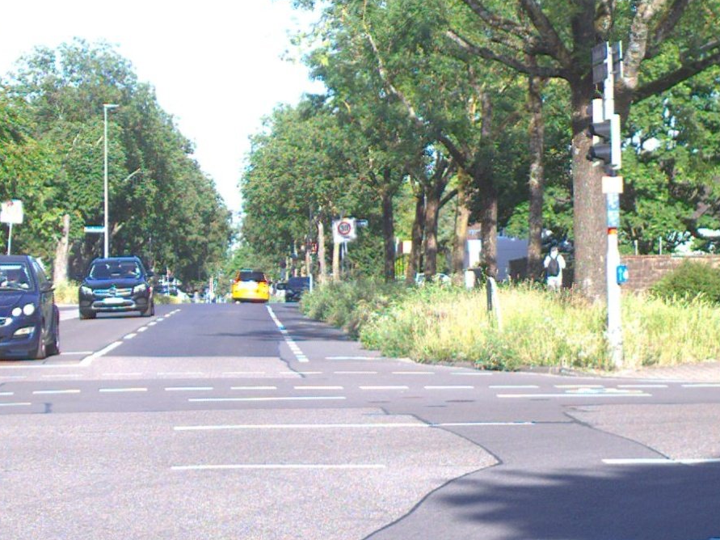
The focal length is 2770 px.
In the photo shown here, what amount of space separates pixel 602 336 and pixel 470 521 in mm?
18503

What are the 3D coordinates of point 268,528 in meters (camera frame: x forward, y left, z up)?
(14.63, 0.48, -1.36)

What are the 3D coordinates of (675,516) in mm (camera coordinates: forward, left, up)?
(15010, -1709, -1320)

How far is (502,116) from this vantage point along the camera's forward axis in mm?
64682

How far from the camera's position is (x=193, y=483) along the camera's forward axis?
1723cm

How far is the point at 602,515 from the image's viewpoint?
49.2 ft

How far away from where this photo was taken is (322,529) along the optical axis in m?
14.5

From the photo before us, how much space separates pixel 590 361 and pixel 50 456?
14177mm

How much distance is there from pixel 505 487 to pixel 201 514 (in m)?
2.37

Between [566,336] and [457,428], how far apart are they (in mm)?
11559

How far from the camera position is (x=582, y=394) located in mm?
27059

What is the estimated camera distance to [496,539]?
1391cm

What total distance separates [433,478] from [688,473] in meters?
1.69

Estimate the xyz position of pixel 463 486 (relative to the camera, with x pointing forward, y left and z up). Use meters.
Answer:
(16.97, -0.63, -1.32)

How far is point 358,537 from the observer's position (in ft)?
46.2

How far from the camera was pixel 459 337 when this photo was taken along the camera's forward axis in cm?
3656

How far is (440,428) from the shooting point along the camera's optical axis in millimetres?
22184
